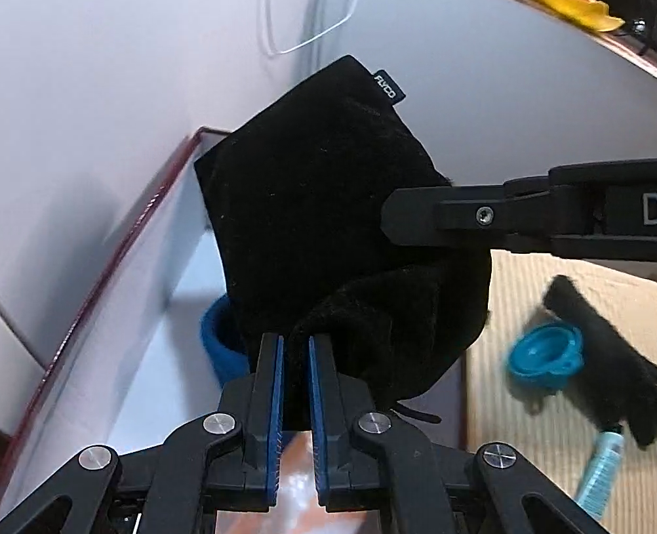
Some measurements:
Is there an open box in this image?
Yep
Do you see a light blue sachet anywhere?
Yep
